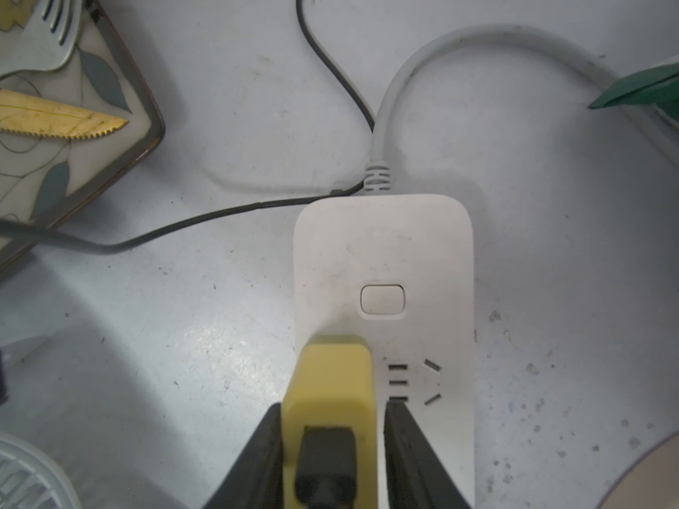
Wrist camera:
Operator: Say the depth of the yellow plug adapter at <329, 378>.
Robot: 8.3 cm
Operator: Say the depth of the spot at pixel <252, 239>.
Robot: 14.6 cm
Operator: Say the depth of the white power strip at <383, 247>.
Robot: 11.9 cm
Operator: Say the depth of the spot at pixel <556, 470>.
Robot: 14.3 cm
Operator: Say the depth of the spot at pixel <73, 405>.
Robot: 15.4 cm
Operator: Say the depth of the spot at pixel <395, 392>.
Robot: 12.0 cm
